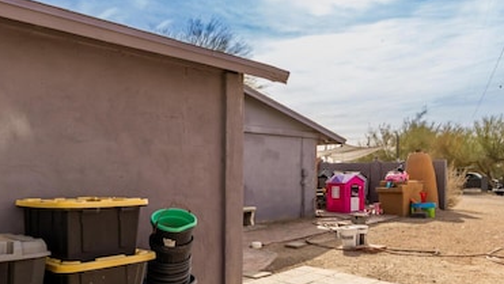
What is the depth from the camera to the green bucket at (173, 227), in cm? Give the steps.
Edges: (150, 222), (197, 222)
Real size across the line of sight ≈ 36.6 cm
Apparent size = 197 - 150 = 47 px
Focal length ≈ 390 px
Distance from the camera = focal length × real size / apparent size = 390 × 36.6 / 47 = 303.7 cm
